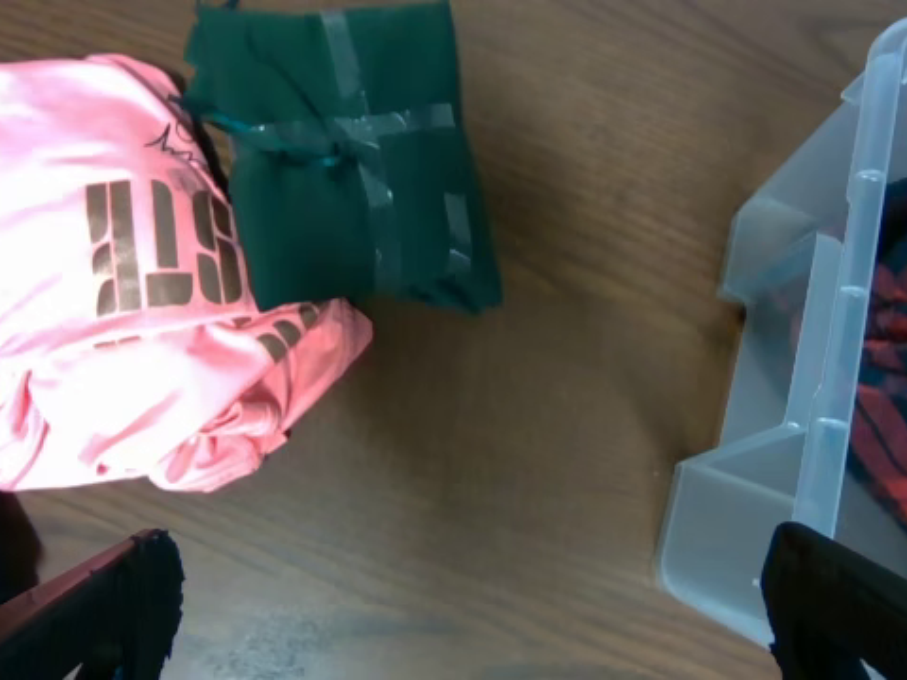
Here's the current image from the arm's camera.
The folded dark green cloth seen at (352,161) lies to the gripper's left.
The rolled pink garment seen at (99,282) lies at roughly 10.5 inches from the camera.
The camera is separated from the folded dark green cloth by 11.5 inches.
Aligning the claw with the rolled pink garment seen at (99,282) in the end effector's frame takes 6.2 inches to the left and 0.9 inches down.
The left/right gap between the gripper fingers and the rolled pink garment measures 6.2 inches to the left.
